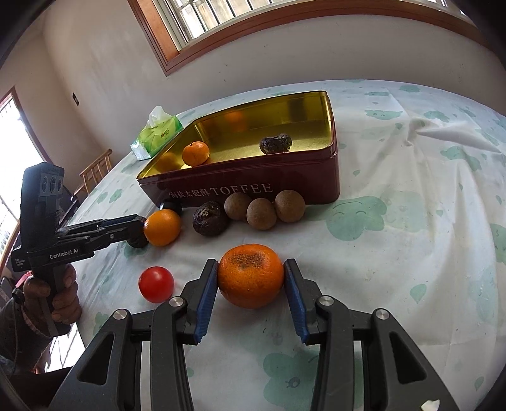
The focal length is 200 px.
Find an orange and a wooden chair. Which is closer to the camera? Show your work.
Orange: pixel (250, 274), depth ~ 10.2 cm
Wooden chair: pixel (94, 167), depth ~ 104.8 cm
Depths: 10.2 < 104.8
Closer to the camera: orange
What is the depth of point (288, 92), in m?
0.43
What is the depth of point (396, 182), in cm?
14.0
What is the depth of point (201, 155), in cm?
27.2
